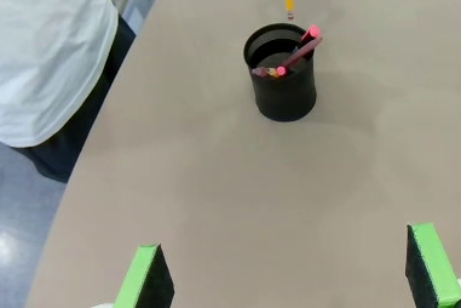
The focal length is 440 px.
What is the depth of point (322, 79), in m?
0.603
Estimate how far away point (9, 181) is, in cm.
164.7
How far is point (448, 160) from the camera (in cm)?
52.5
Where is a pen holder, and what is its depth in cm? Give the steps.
Location: (284, 98)
Edges: (270, 24), (295, 119)
Size in pixels = √((295 - 270)² + (119 - 24)²) = 98 px
Physical size ≈ 12.5 cm
Distance from the camera = focal length × physical size / size in pixels = 440 × 12.5 / 98 = 56.1 cm
